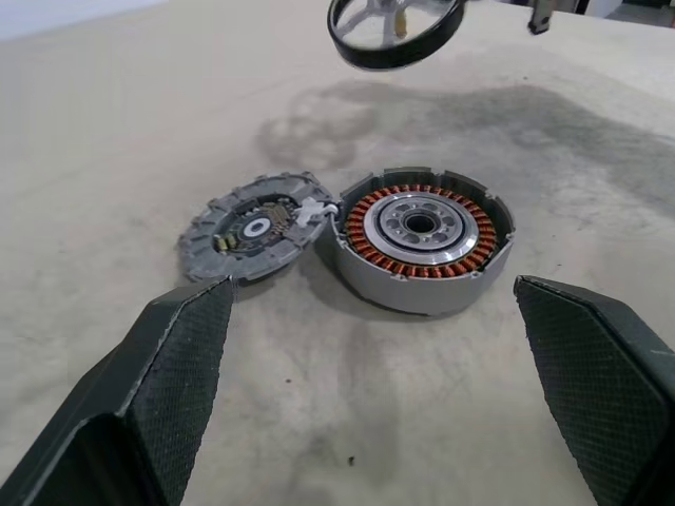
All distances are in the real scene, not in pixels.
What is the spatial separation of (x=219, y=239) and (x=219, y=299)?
0.142m

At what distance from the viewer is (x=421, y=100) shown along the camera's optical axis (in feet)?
1.210

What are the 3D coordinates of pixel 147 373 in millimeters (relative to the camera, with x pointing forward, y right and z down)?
(61, -29, 18)

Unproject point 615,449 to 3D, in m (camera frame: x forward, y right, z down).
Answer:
(0.066, 0.044, 0.032)

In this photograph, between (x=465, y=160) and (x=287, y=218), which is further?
(x=465, y=160)

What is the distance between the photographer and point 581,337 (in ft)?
0.247

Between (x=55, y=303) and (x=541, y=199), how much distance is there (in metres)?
0.292

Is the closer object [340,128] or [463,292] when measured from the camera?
[463,292]

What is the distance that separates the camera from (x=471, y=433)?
158 mm

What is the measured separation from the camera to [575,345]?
7.7 centimetres

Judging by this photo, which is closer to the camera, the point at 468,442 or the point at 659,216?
the point at 468,442

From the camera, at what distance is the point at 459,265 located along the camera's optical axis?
0.191m

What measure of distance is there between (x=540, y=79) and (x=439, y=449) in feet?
1.256

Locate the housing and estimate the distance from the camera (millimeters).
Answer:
(424,236), 202 millimeters

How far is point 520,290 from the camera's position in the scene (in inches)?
4.04

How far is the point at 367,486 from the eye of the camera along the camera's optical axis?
0.475 feet

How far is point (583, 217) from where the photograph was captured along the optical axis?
25.1 cm

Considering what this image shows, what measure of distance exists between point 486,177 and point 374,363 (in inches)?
6.47
